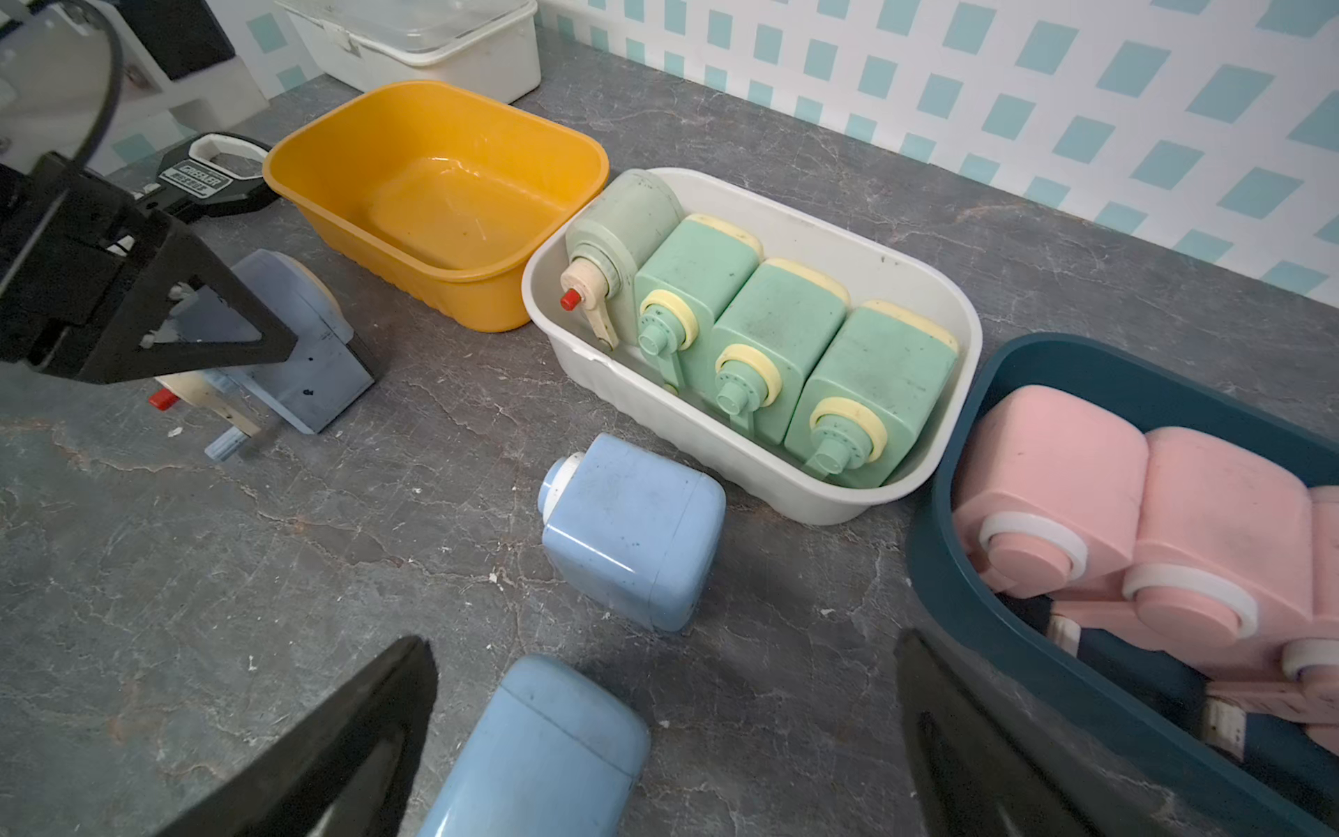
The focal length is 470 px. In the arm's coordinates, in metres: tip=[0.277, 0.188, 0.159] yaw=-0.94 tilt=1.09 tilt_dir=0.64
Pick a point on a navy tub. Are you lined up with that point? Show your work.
Navy tub: pixel (956, 580)
Spot straight below the gripper: (663, 728)
Offset right in the image ≈ 0.122 m
Offset up in the image ≈ 0.046 m
Image right, in the arm's axes = (cos(yaw), sin(yaw)) = (cos(-0.94), sin(-0.94)) = (0.590, -0.808)
Image up, in the arm's axes = (-sin(yaw), cos(yaw)) = (0.808, 0.590)
Move = offset right × image right + offset up × image up = 0.122 × (0.590, -0.808) + 0.046 × (0.808, 0.590) = (0.109, -0.071) m
Goal = tip + move = (0.277, 0.188) + (0.109, -0.071) = (0.386, 0.117) m
Distance to move = √(0.109² + (-0.071)²) = 0.130 m
Lined up (within 0.02 m)? 0.130 ≥ 0.02, so no
